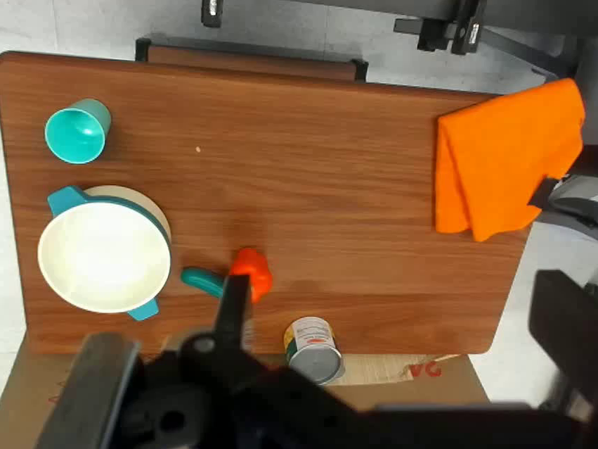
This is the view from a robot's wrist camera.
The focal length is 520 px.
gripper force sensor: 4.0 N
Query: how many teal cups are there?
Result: there is one teal cup.
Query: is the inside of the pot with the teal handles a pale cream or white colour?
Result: yes, the inside of the pot is a pale cream or white.
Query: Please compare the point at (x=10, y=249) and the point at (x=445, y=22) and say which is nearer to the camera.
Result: The point at (x=445, y=22).
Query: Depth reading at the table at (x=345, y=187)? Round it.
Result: 57 cm.
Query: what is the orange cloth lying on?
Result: the wooden table
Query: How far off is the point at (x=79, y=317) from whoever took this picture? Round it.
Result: 60 cm.
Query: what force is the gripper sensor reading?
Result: 4.0 N
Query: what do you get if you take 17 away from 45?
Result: 45 minus 17 is 28.
